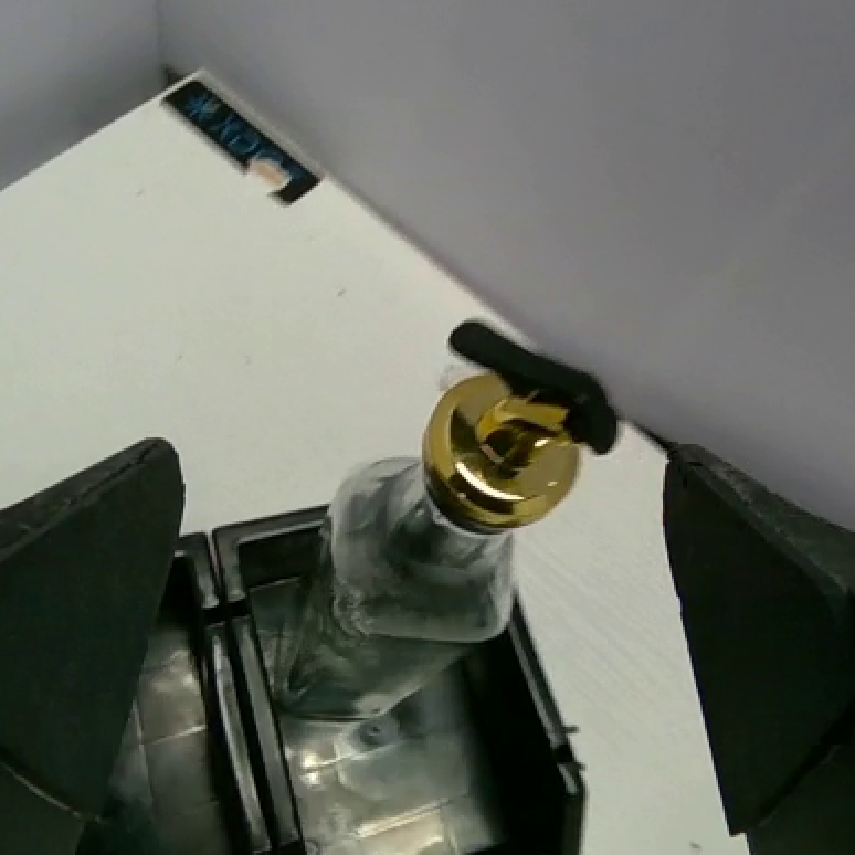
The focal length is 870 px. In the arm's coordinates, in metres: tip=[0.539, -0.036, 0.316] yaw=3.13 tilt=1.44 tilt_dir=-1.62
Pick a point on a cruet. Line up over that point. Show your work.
Cruet: pixel (414, 573)
Where the gripper would land: (264, 694)
Offset right in the image ~ 0.024 m
Offset up in the image ~ 0.011 m
Image right, in the arm's axes = (cos(yaw), sin(yaw)) = (cos(3.13), sin(3.13)) = (-1.000, 0.012)
Image up, in the arm's axes = (-sin(yaw), cos(yaw)) = (-0.012, -1.000)
Move = offset right * image right + offset up * image up = 0.024 * (-1.000, 0.012) + 0.011 * (-0.012, -1.000) = (-0.024, -0.011) m
Target = tip + move = (0.539, -0.036) + (-0.024, -0.011) = (0.515, -0.047) m
Length of the move = sqrt((-0.024)**2 + (-0.011)**2) = 0.026 m
Lined up before moving (within 0.02 m)? 0.026 >= 0.02, so no
